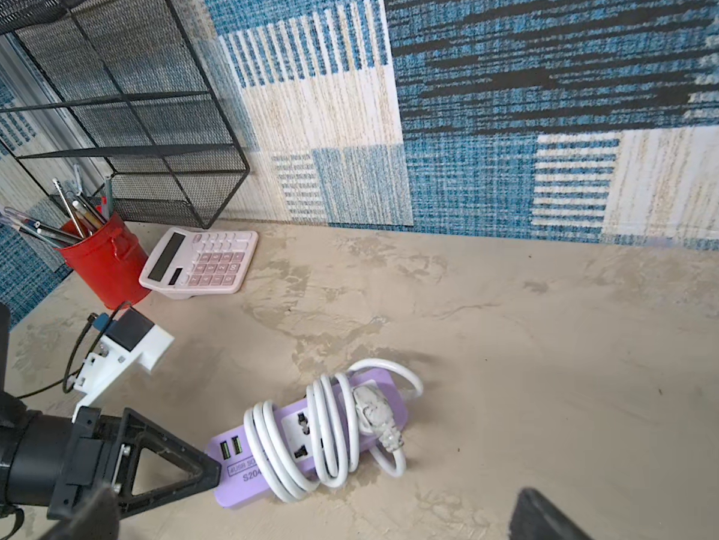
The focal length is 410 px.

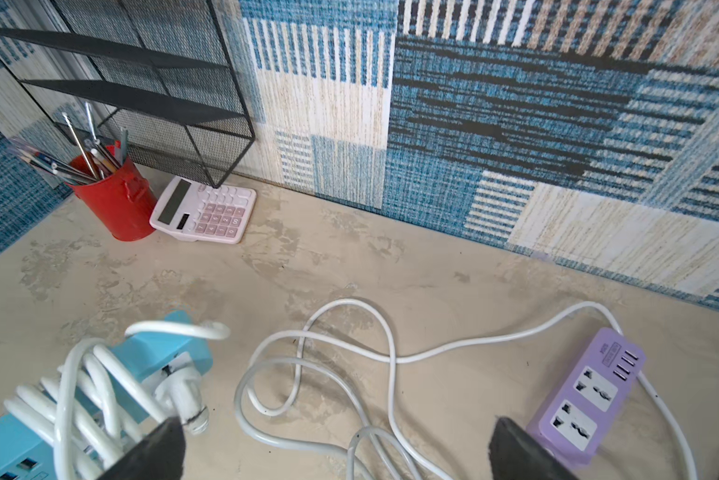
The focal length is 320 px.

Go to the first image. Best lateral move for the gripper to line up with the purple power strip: left.
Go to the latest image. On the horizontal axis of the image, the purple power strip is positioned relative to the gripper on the right.
